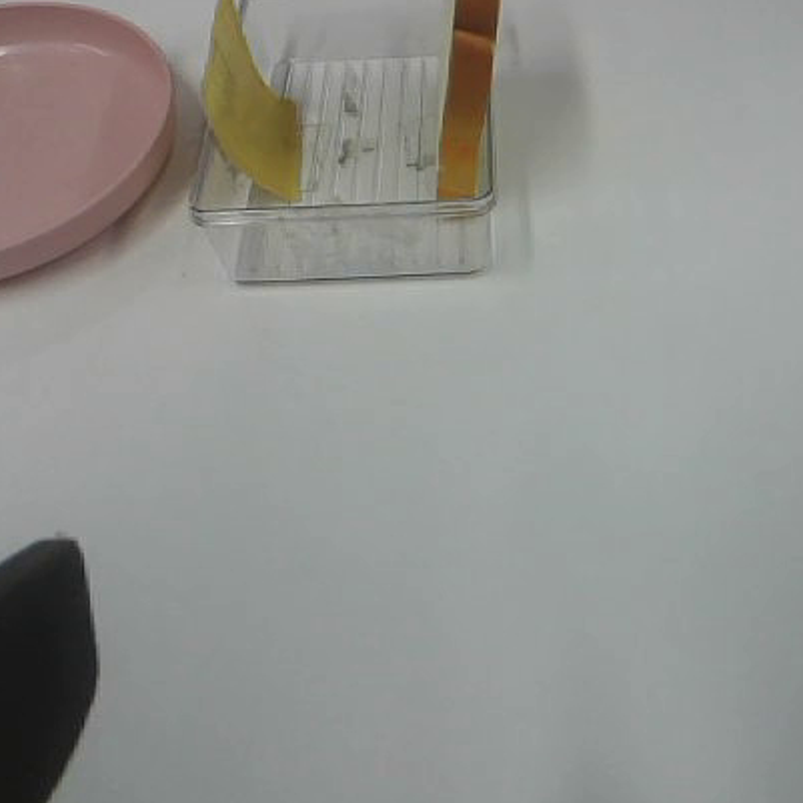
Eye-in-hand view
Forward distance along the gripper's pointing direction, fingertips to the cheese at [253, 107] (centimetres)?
about 40.7 cm
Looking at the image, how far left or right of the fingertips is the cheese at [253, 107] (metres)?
0.099 m to the left
